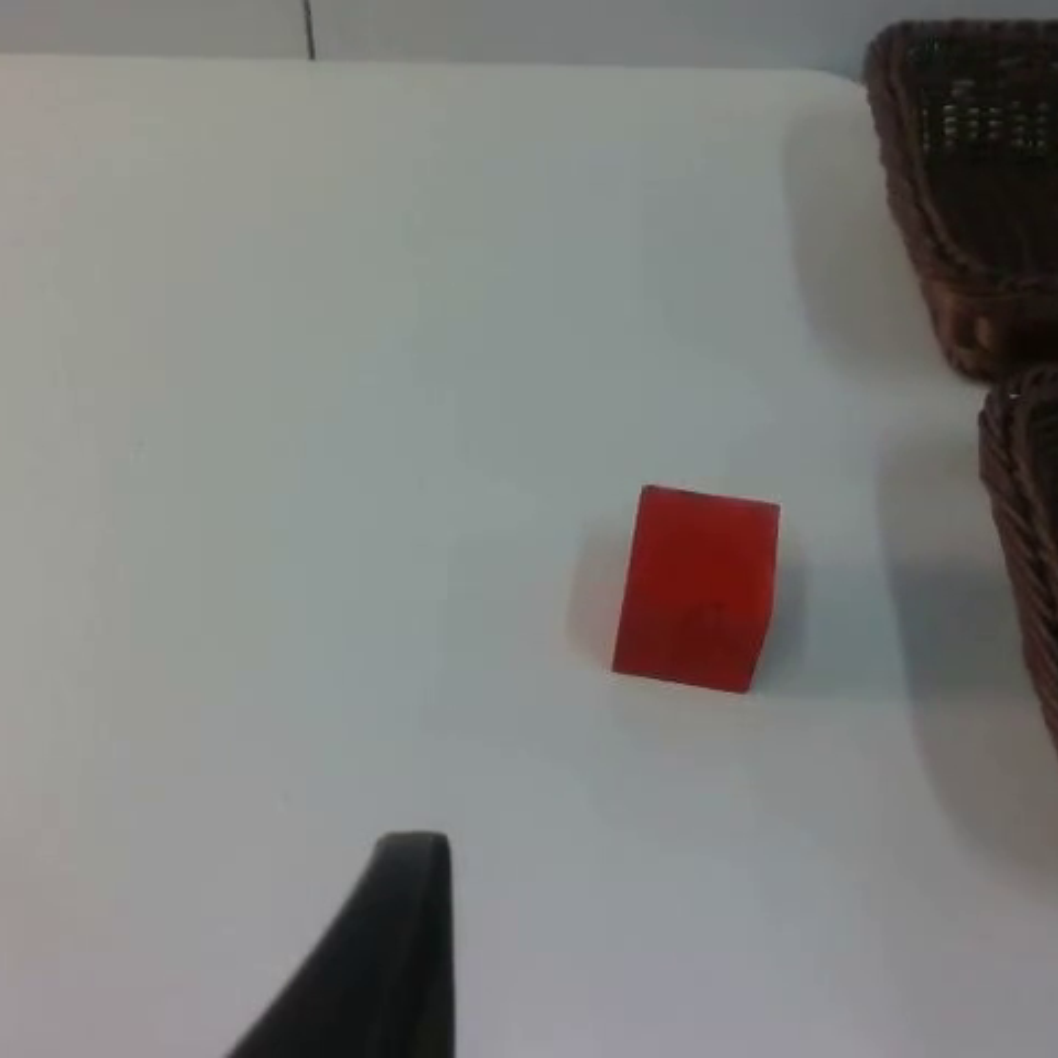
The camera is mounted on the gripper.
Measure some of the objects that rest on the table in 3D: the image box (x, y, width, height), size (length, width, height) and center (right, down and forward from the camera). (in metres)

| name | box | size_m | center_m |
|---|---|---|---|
| red cube | [613, 485, 167, 207] | [0.049, 0.048, 0.049] | [0.057, 0.024, 0.473] |

